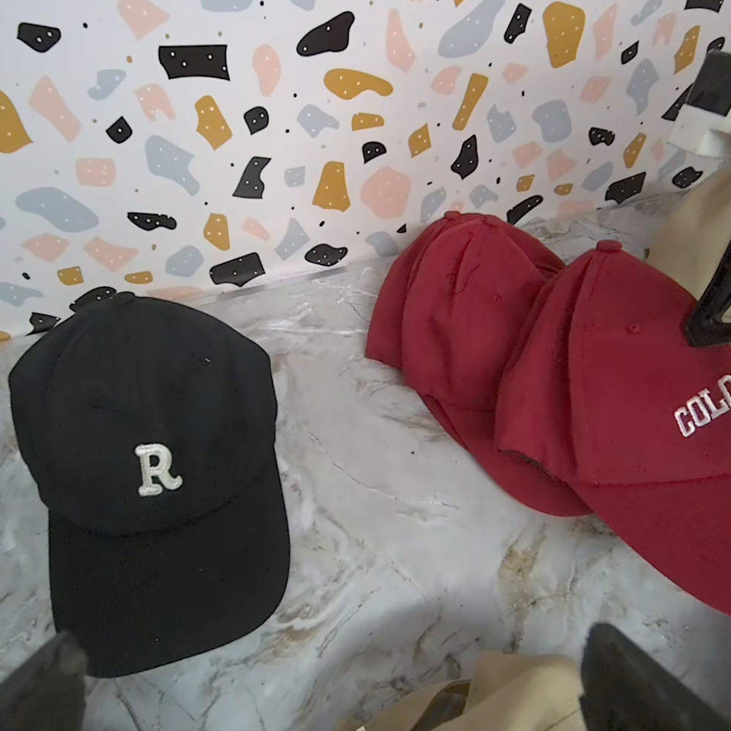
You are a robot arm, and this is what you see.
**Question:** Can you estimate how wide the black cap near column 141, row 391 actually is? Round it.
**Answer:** About 17 centimeters.

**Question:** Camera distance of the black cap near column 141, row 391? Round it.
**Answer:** Close to 32 centimeters.

